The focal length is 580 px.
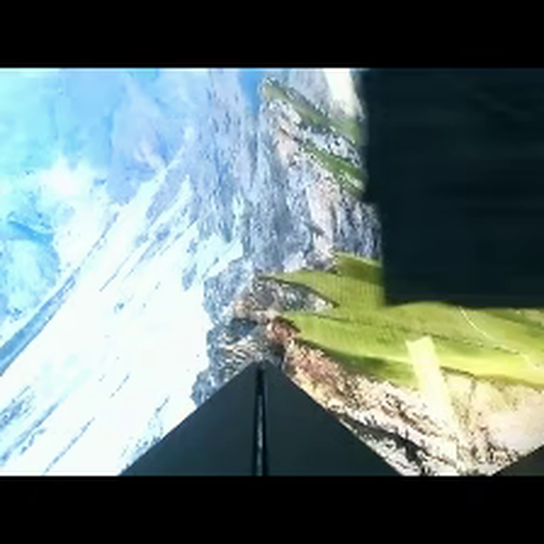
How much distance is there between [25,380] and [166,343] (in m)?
0.113

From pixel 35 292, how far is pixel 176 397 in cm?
14.1

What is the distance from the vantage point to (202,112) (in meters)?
0.562

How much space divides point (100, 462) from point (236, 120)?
341mm

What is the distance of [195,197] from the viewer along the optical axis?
0.538 metres

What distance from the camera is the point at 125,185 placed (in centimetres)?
51.3

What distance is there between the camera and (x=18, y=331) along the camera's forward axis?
0.446 metres

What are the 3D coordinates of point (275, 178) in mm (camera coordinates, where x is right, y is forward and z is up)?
(22, 578, 102)

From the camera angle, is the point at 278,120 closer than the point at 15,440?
No

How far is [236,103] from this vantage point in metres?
0.581

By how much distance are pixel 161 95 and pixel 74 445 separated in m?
0.321

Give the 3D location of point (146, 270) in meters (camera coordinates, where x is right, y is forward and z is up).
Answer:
(-0.092, 0.501, 0.009)

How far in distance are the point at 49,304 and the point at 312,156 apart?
0.299 meters

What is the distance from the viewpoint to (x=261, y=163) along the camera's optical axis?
1.893ft

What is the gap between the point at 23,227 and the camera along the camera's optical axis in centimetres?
46.7

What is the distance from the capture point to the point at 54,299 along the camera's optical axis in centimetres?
46.3

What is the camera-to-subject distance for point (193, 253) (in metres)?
0.522

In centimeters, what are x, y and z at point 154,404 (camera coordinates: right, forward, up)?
(-8.1, 47.6, -10.0)
